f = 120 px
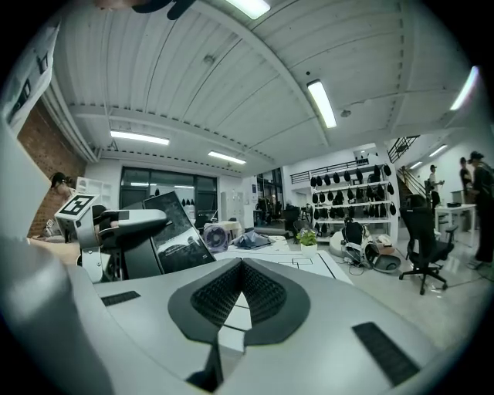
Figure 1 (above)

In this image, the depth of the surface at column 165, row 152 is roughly 3.11 meters.
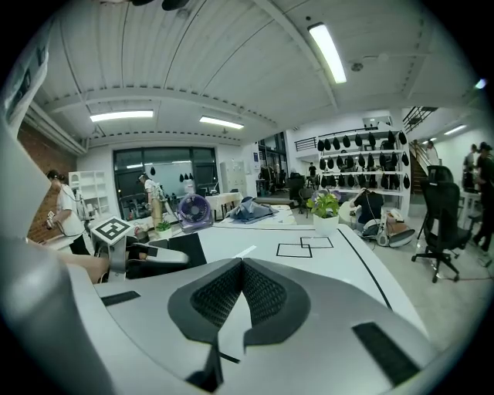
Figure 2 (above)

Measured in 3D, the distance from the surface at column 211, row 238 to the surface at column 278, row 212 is 0.86 meters.
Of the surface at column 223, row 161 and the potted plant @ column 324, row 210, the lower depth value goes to the potted plant @ column 324, row 210.
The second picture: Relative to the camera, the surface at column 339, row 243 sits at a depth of 0.30 meters.
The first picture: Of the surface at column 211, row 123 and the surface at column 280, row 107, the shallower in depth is the surface at column 280, row 107.
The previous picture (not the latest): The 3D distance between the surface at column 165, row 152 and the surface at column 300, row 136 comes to 3.94 meters.
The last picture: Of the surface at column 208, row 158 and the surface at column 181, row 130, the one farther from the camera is the surface at column 208, row 158.
